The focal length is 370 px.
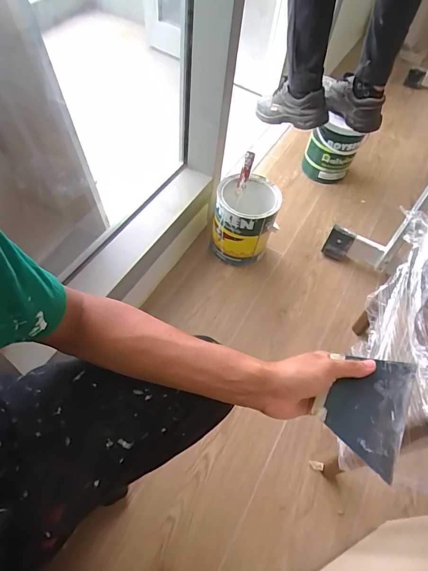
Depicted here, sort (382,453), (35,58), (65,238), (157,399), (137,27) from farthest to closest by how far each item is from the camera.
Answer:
(137,27) > (65,238) > (35,58) > (157,399) > (382,453)

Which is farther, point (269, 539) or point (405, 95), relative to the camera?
point (405, 95)

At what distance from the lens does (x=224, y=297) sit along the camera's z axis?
1035 millimetres

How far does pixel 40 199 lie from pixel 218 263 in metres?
0.569

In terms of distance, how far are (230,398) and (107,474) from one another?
17.3 centimetres

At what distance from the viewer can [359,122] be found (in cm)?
115.6

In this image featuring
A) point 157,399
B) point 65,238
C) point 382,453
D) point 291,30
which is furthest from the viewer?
point 65,238

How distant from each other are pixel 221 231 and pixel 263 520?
26.31 inches

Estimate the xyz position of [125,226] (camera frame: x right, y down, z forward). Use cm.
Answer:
(-21.9, -14.6, 92.7)

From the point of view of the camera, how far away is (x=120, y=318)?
1.482 ft

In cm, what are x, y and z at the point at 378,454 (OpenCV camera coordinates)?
(17.8, 18.3, 40.5)

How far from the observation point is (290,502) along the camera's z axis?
77.0 centimetres

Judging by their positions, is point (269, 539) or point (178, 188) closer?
point (269, 539)

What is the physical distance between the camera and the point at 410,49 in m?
2.106

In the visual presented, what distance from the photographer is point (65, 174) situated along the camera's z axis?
0.655 m

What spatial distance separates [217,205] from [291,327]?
38.1 centimetres

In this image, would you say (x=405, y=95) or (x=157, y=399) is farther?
(x=405, y=95)

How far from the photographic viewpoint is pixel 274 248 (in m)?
1.149

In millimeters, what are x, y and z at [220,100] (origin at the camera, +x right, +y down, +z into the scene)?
(17, -465, 940)

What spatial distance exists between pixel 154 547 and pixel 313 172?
1.191 m

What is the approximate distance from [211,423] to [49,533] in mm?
221

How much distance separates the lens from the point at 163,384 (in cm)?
45.2

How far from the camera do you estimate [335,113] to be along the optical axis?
3.798ft
